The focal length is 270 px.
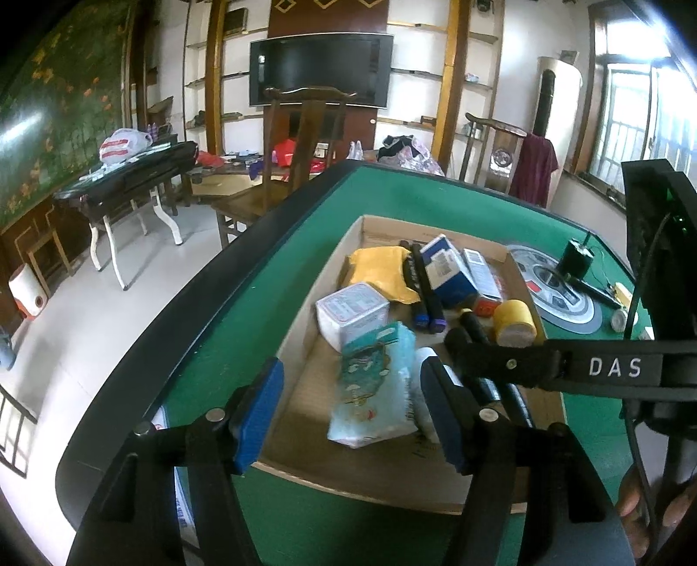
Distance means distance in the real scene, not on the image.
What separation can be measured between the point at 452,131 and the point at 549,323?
2.03 m

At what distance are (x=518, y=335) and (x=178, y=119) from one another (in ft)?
10.72

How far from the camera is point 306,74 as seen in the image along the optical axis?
5.142ft

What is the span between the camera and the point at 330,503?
4.79 inches

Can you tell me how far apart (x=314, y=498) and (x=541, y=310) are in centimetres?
30.9

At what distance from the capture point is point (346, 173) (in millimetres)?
579

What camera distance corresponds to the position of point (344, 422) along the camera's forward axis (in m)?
0.13

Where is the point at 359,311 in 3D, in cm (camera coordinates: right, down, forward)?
(0.7, 1.2, 19.4)

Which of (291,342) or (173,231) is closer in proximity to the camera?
(291,342)

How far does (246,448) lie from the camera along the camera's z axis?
0.07 m

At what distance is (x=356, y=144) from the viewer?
1739 millimetres

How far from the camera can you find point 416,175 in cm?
63.5

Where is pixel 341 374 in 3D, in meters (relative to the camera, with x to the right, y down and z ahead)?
(-0.005, 0.050, 0.164)

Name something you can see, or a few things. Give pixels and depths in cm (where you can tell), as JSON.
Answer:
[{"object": "teal tissue pack", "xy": [373, 385], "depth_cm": 14.3}, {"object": "yellow tape roll", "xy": [514, 322], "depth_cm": 19.3}, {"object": "grey round dial panel", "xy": [566, 292], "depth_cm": 30.2}, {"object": "folding table", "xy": [126, 183]}, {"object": "shallow cardboard tray", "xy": [305, 440], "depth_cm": 14.9}]

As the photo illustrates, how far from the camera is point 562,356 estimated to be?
0.06 meters

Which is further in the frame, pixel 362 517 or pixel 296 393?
pixel 296 393

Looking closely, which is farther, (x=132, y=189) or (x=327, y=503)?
(x=132, y=189)
